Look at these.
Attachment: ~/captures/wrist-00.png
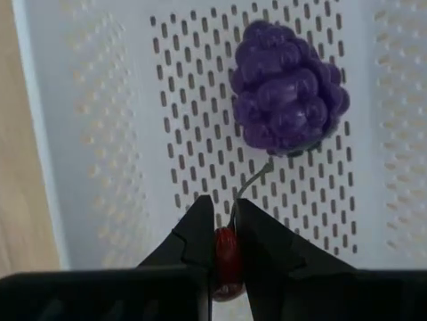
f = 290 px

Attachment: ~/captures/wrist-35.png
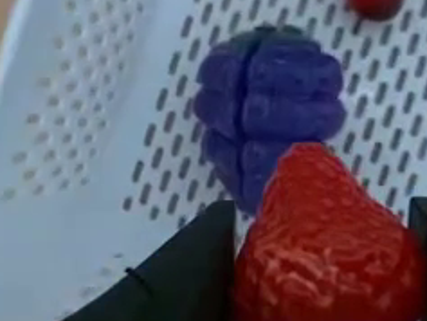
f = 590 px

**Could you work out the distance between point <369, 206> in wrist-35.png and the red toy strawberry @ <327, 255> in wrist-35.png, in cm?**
1.5 centimetres

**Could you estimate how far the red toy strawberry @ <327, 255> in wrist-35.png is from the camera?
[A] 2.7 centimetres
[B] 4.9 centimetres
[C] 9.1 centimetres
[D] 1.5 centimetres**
[C]

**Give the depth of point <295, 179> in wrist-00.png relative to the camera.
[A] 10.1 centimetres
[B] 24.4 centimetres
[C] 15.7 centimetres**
[C]

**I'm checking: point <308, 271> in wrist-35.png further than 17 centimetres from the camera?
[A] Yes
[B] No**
[B]

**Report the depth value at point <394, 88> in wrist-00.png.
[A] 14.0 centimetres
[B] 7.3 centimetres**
[A]

